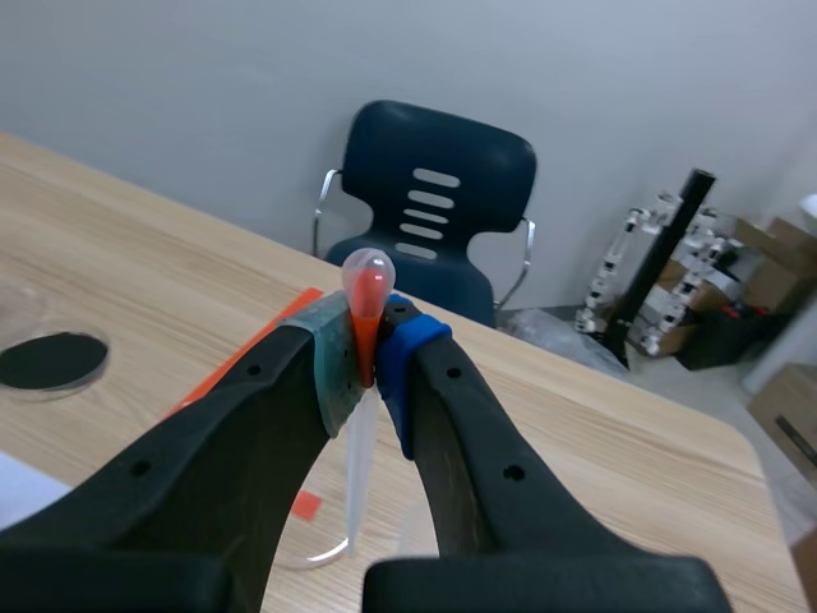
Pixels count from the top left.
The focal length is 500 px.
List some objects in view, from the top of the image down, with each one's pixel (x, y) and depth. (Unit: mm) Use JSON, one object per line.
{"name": "dark blue chair", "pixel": [430, 180], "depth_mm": 1281}
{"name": "black tube", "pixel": [698, 183], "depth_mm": 1502}
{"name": "cardboard box", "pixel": [787, 275], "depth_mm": 1931}
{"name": "petri dish", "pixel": [23, 309], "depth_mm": 469}
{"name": "clear plastic bag", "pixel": [540, 328], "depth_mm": 1813}
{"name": "petri dish", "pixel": [50, 359], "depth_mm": 428}
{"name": "cardboard box", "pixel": [785, 408], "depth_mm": 1782}
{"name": "white paper", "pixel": [26, 491], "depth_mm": 338}
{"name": "petri dish", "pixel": [313, 535], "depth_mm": 364}

